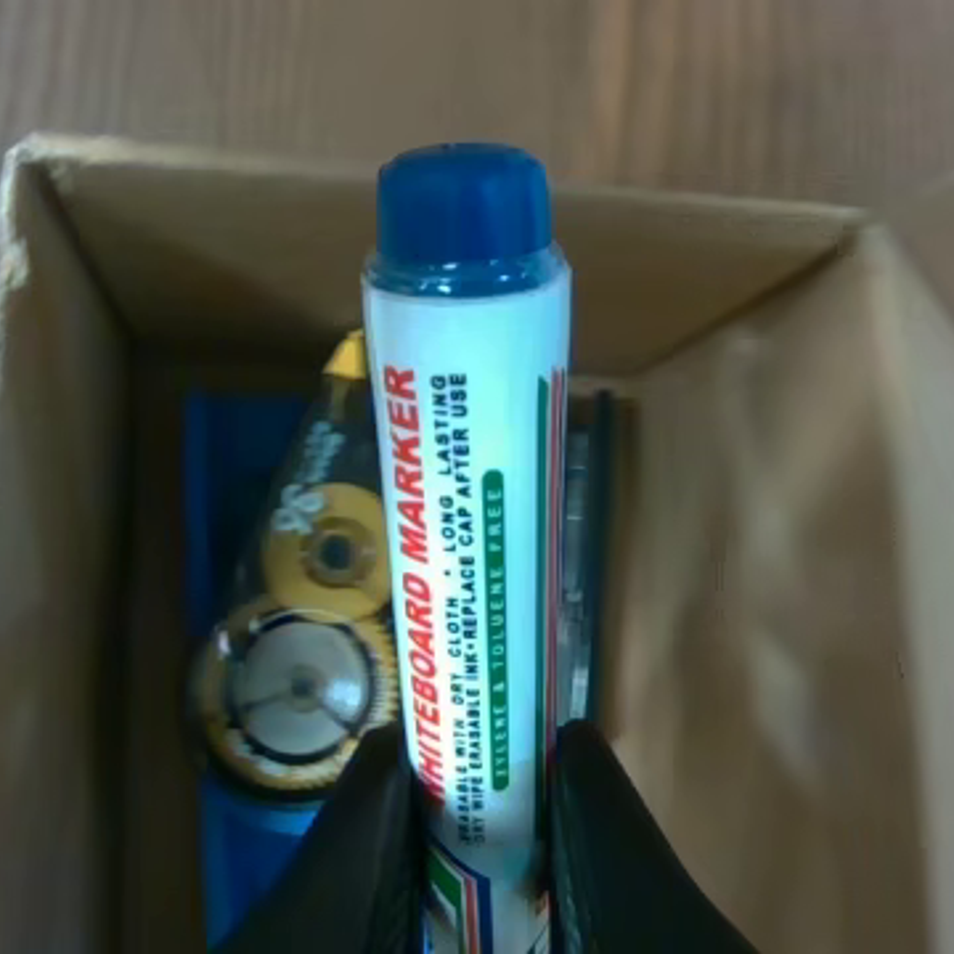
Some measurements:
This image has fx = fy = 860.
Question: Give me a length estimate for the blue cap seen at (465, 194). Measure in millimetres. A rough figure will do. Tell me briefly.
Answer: Around 12mm long.

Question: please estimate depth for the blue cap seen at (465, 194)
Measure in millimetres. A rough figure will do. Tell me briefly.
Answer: 59mm, roughly.

